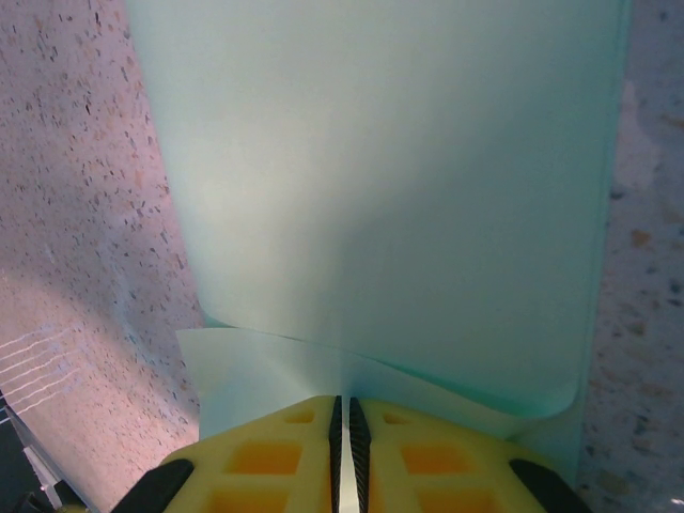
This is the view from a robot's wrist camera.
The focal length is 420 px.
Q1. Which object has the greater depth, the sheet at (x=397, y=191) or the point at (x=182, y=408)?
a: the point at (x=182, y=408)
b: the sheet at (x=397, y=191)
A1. a

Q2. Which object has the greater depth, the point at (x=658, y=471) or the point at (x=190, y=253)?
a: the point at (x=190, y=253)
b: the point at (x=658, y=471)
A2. a

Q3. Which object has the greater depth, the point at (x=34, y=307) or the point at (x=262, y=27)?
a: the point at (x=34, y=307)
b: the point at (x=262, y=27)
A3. a

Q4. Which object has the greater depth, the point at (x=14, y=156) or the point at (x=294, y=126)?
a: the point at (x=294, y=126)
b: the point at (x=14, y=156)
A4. b

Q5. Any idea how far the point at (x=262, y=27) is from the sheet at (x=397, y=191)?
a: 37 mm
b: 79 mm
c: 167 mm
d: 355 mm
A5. a

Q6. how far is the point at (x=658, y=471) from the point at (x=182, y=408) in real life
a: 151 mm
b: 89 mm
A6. a

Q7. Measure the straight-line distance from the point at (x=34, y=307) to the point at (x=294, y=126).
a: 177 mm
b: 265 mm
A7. b

